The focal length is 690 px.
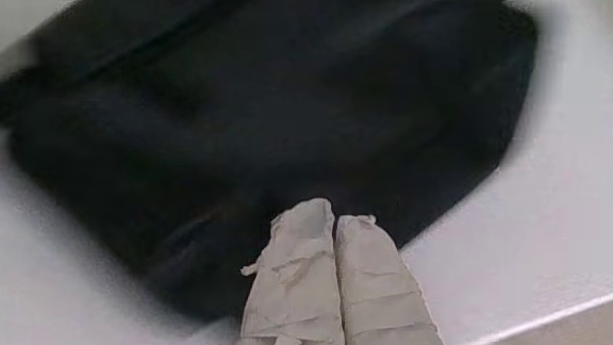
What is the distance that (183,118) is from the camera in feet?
1.516

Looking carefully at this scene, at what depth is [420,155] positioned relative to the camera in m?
0.466

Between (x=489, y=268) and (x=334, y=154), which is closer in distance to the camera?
(x=334, y=154)

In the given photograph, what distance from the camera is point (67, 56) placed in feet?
1.636

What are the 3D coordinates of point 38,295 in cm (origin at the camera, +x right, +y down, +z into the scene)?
(-18.3, 8.3, 45.0)

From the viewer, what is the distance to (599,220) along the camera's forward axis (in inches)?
23.43

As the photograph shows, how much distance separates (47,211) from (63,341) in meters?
0.103

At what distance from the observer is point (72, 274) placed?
1.530ft

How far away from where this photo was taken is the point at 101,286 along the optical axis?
46.3 cm

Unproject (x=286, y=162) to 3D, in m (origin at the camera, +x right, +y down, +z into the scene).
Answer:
(-0.014, -0.006, 0.433)

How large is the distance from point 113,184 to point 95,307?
0.088m

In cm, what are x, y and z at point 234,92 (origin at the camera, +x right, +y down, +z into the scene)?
(-5.2, -5.5, 49.1)

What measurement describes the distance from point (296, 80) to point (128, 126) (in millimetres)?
127

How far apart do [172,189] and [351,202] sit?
109 millimetres

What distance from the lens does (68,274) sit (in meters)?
0.466

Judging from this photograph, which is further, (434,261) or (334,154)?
(434,261)

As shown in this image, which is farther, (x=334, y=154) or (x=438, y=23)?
(x=438, y=23)

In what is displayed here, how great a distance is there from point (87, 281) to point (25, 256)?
0.049 metres

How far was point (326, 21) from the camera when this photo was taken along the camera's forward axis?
0.562 metres

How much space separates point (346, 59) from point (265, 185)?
0.496 ft

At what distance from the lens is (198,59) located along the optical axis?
517 millimetres
